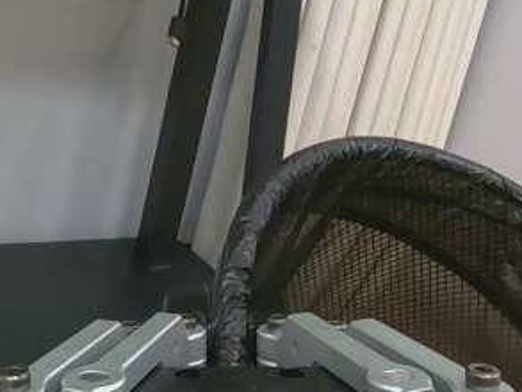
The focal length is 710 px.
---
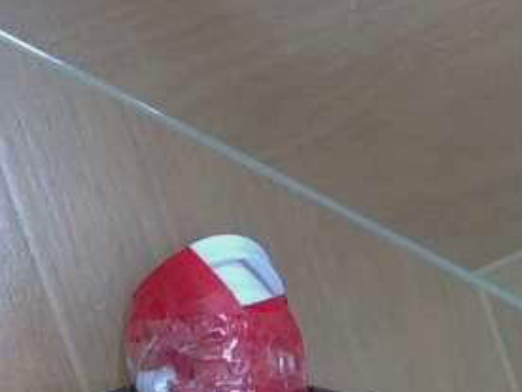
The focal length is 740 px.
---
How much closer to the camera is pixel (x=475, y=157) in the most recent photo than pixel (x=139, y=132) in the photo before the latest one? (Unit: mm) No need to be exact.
725
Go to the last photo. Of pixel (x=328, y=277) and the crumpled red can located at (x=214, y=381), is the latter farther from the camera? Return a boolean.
False
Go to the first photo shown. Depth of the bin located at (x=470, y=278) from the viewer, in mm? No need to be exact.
315
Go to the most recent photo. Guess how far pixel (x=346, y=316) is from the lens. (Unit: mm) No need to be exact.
254
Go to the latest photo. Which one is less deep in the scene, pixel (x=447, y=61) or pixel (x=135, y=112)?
pixel (x=135, y=112)
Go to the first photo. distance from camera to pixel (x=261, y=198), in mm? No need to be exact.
238
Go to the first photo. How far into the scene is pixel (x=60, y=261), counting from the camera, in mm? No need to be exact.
905
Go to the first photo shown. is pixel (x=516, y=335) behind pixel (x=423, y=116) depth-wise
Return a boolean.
False
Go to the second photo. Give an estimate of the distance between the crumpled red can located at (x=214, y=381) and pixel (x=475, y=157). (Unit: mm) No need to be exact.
138
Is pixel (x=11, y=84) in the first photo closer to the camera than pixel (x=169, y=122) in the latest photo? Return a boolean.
False
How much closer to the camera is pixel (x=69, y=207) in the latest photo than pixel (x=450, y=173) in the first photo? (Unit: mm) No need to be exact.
59
